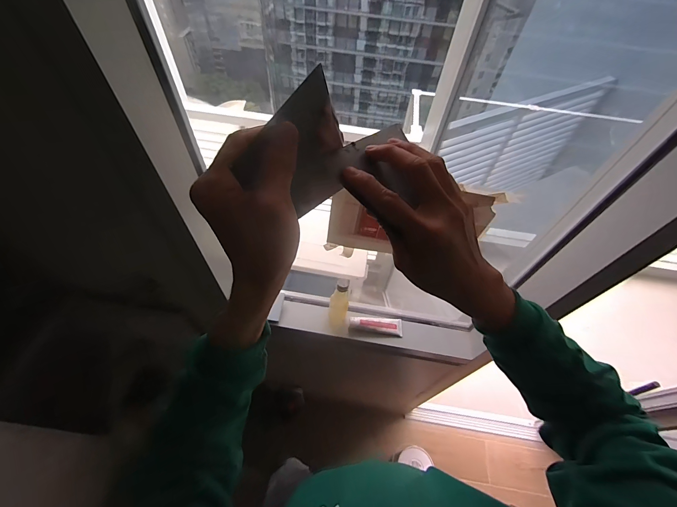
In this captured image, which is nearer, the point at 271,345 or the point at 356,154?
the point at 356,154

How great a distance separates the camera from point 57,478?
1024mm

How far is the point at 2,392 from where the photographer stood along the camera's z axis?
2.976ft

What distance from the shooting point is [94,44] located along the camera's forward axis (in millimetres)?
333

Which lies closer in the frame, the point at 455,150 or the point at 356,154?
the point at 356,154

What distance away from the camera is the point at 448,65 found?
107.6 centimetres

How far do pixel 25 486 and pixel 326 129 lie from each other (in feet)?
4.60

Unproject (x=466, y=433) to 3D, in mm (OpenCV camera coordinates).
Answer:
(738, 1039, 1754)

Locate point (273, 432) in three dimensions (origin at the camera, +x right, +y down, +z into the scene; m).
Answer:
(-0.329, 0.906, 1.534)

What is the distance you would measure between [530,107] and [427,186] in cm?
194.0

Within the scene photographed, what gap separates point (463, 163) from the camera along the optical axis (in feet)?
7.50

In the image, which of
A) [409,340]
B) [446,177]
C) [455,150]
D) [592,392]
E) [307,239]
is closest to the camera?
[446,177]

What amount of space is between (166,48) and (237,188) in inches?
100.45

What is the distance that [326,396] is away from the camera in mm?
1697

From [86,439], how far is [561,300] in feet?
5.28

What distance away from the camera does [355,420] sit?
1686 millimetres

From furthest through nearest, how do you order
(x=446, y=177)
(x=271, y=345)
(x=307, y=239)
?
(x=271, y=345) → (x=307, y=239) → (x=446, y=177)

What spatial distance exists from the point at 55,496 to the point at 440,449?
1727 millimetres

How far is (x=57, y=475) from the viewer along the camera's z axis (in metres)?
1.02

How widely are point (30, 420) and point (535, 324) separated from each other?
143.1 cm

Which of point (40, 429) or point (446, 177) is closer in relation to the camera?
point (446, 177)

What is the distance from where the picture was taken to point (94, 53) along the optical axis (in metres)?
0.34

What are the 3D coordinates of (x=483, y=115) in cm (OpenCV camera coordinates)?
(91.1, -87.0, 191.1)
